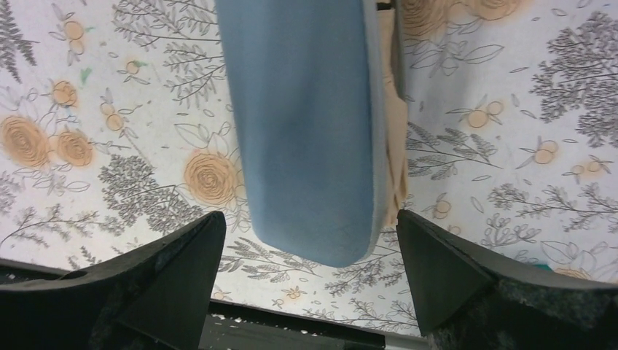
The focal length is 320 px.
Between point (95, 136) and point (432, 335), the one more in the foreground is point (432, 335).
Between point (552, 158) and point (206, 192), the one more in the foreground is point (552, 158).
Between point (88, 52) and point (210, 321), the one more in the foreground is point (88, 52).
The camera depth at point (458, 60) is 180 mm.
The Euclidean distance from point (88, 52) to point (432, 335) measures 253 mm.
The direct distance between point (95, 136) and point (458, 60) works out to 248 mm.
A straight line from point (206, 192) to point (210, 321) would be 122 mm long.
